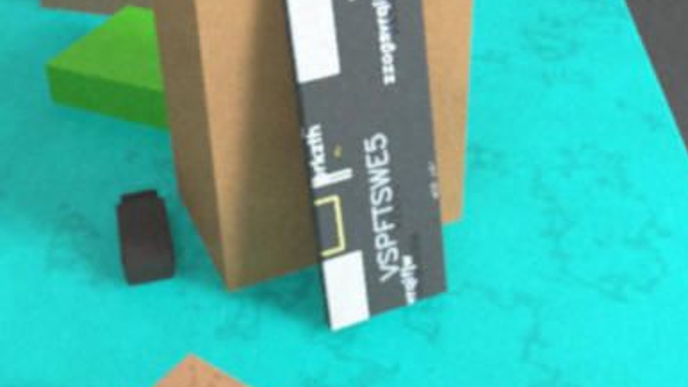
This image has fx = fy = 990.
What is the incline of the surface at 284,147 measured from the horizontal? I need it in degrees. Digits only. 90
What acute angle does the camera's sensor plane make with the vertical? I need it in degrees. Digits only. 37
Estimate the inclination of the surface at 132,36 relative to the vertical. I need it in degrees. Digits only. 90
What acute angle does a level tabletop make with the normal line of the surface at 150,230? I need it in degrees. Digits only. 90
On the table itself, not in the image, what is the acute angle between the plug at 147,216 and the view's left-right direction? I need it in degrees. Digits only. 75
